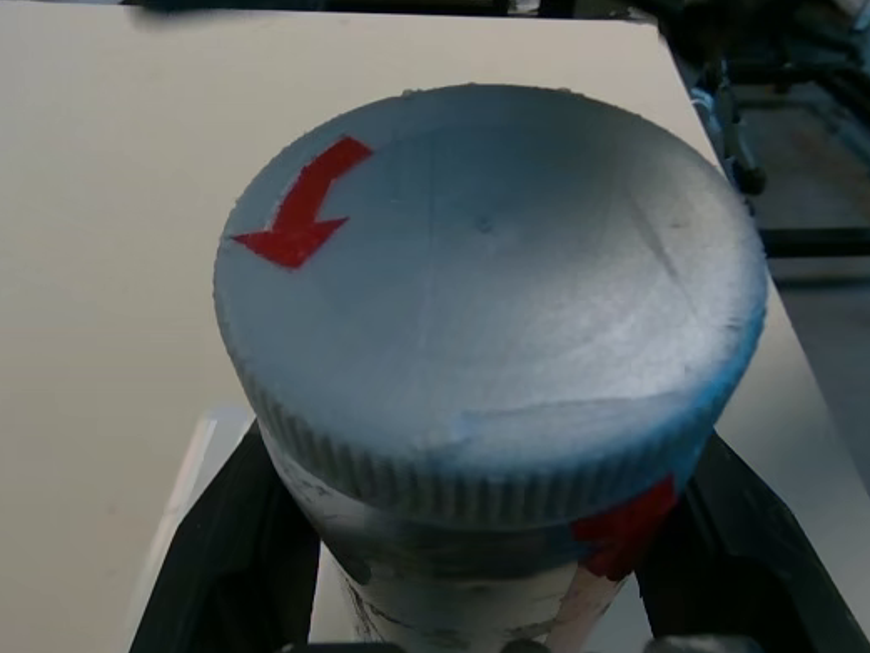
Is a left pan the correct fix for the curved red arrow being off-centre? Answer in JSON. -> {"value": "yes"}
If I put my fingers on the right side of the curved red arrow, from the camera's view, are they between the curved red arrow and the cap at <490, 293>? Answer in JSON. -> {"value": "yes"}
